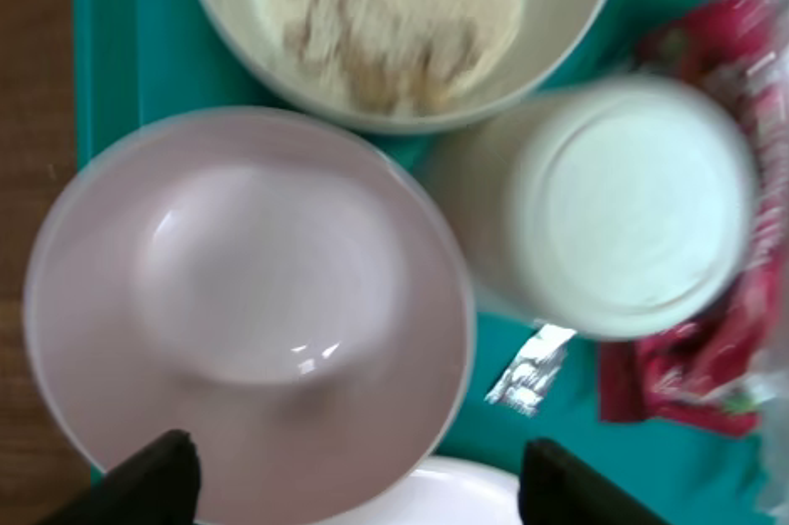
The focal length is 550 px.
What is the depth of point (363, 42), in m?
0.177
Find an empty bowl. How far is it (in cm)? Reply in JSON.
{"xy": [250, 316], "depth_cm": 19.2}
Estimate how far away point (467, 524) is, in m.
0.208
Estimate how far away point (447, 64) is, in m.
0.176
